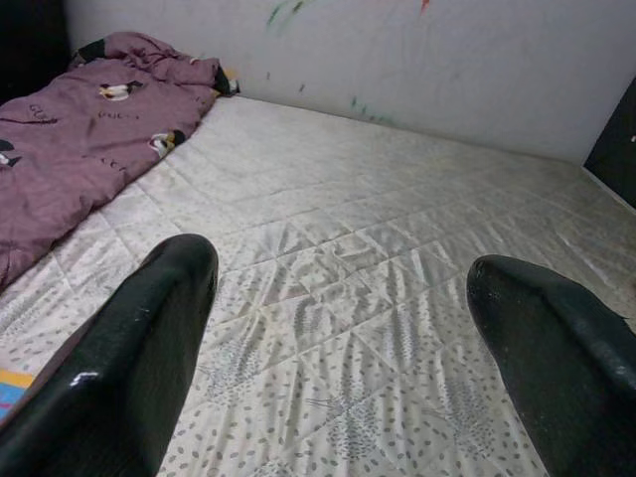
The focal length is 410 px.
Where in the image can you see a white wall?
(447, 60)

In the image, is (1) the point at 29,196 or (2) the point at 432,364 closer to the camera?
(2) the point at 432,364

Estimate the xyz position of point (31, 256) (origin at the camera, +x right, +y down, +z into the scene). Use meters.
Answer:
(-0.414, 0.028, 0.570)

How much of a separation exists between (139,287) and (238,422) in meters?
0.42

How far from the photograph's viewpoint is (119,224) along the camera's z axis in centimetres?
69.1

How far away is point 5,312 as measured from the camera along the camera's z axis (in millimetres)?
507

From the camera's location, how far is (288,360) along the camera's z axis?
0.52 metres

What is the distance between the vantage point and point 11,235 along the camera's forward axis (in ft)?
1.88

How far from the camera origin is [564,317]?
67 millimetres

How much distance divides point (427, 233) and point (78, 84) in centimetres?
98.5

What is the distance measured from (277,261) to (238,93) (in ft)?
2.93

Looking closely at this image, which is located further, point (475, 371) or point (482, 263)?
point (475, 371)

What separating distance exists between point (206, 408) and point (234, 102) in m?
1.05

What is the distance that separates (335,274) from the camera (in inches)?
26.49

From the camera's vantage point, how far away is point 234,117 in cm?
117.9

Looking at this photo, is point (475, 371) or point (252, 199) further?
point (252, 199)

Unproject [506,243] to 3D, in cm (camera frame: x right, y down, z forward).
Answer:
(39.6, 1.4, 86.0)

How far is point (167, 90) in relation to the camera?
3.781 ft
